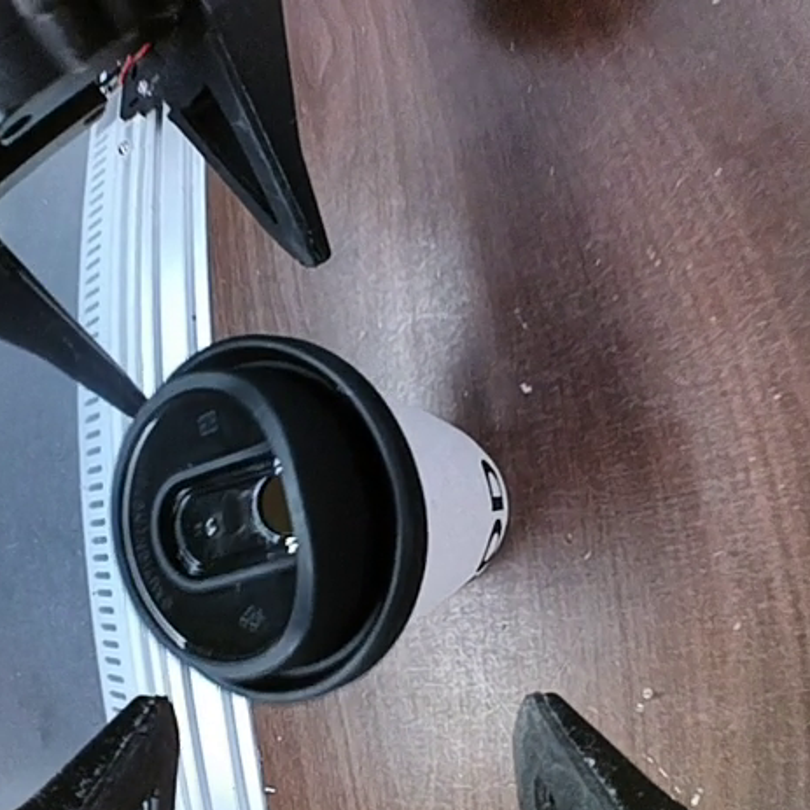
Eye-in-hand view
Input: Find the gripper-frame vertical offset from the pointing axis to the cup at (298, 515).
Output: 25 millimeters up
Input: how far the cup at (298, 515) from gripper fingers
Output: ~41 millimeters
